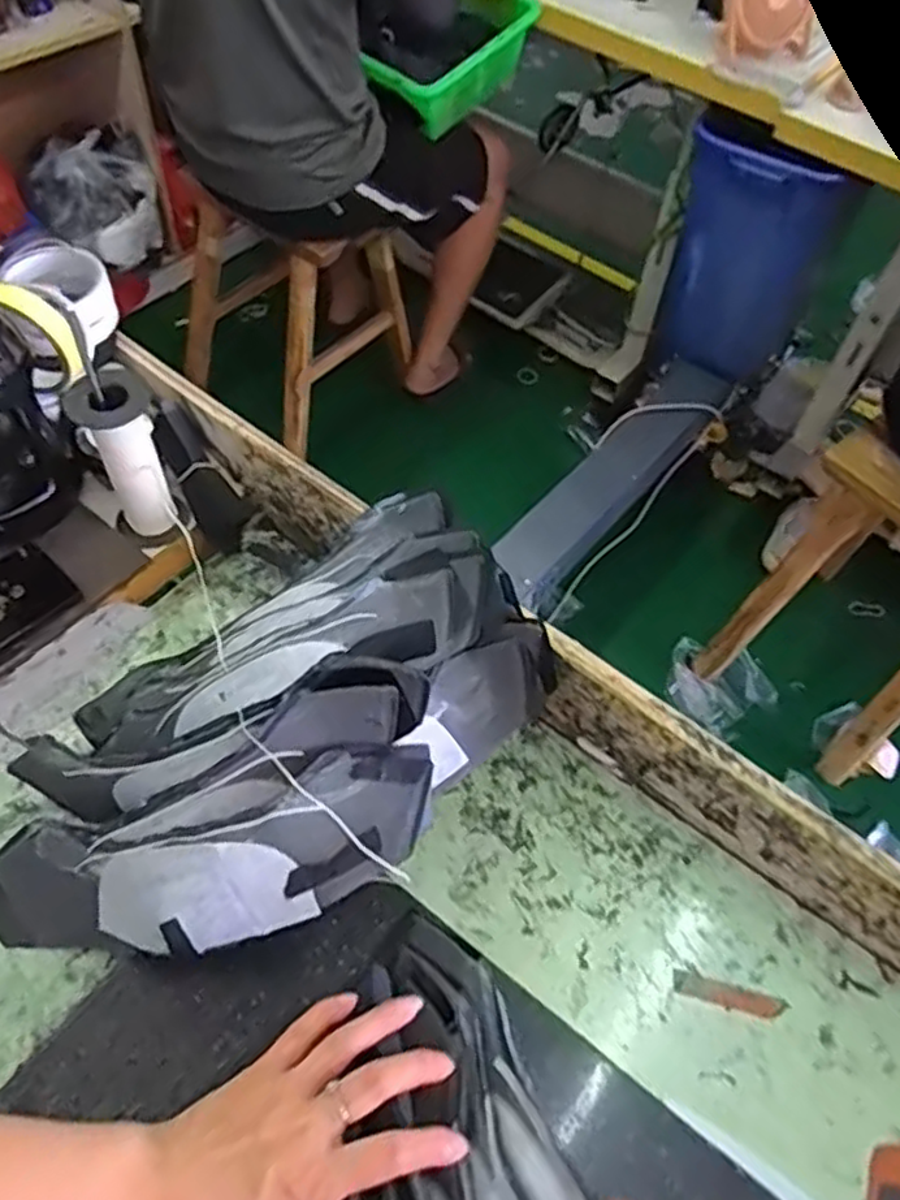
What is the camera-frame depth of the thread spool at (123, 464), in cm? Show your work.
Edges: (81, 378), (168, 538)
Physical size across the line of sight ≈ 14.1 cm
Size in pixels = √((168 − 81)² + (538 − 378)²) = 182 px
Focal length ≈ 820 px
Distance from the camera = focal length × physical size / size in pixels = 820 × 14.1 / 182 = 63.5 cm
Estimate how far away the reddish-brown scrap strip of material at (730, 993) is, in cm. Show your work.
Edges: (673, 978), (782, 1013)
Physical size across the line of sight ≈ 7.6 cm
Size in pixels = √((782 − 673)² + (1013 − 978)²) = 114 px
Distance from the camera = focal length × physical size / size in pixels = 820 × 7.6 / 114 = 54.7 cm
